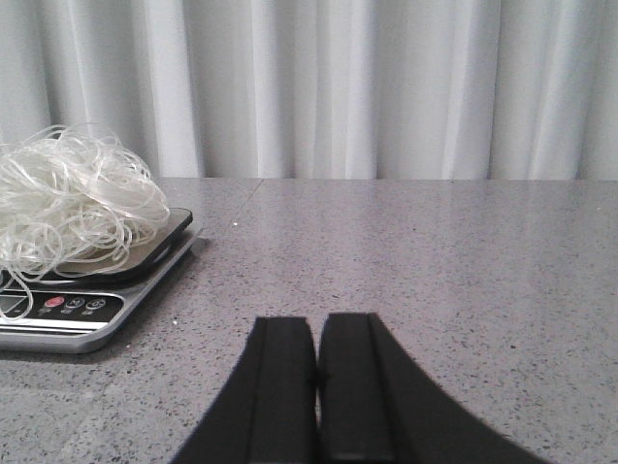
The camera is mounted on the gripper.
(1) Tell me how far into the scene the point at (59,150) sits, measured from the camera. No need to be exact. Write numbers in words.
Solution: Three hundred seventy-three millimetres
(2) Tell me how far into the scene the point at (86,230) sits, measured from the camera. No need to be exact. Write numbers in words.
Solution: Three hundred forty-nine millimetres
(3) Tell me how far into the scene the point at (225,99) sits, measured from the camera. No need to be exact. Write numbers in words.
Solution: Seven hundred thirty-one millimetres
